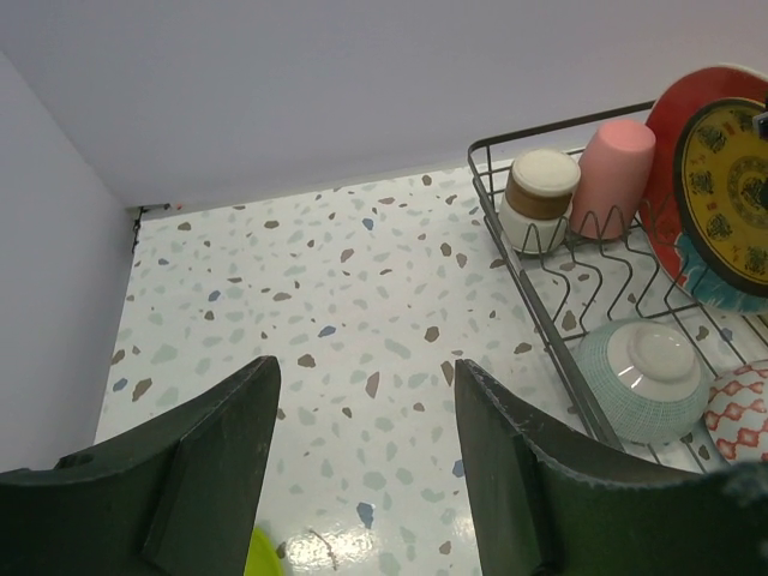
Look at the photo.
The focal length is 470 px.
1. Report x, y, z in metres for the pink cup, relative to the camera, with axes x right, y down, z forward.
(0.210, -0.124, 0.432)
